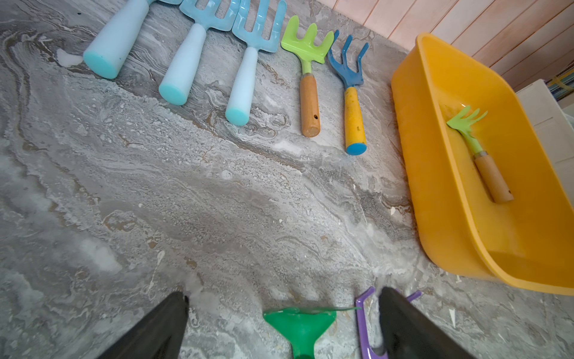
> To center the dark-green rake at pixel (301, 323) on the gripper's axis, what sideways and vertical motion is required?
Right 1.6 cm, down 9.0 cm.
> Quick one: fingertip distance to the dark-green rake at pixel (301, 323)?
10.0 cm.
